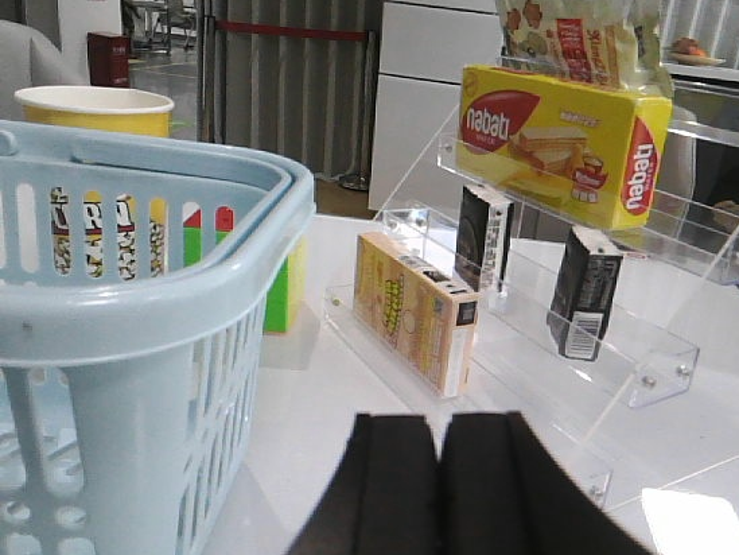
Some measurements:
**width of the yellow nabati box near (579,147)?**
Around 9.2 centimetres.

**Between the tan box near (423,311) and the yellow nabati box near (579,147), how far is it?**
Around 16.5 centimetres.

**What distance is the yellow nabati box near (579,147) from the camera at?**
Around 47.3 centimetres.

